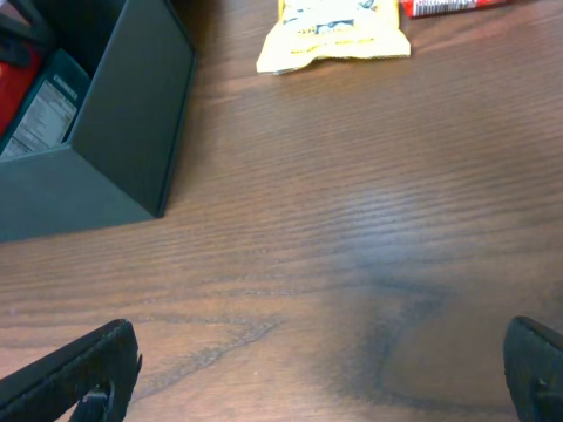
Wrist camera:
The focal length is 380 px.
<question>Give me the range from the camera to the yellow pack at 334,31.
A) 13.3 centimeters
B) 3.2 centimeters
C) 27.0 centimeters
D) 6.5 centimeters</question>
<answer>C</answer>
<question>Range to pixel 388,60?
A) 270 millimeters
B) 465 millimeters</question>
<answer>A</answer>
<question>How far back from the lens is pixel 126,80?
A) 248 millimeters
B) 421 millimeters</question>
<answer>A</answer>
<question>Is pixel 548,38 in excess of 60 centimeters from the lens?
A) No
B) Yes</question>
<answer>A</answer>
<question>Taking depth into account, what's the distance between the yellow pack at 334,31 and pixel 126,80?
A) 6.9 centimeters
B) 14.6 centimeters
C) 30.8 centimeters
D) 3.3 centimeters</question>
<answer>B</answer>
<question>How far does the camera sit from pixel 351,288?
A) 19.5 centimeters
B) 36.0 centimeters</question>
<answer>A</answer>
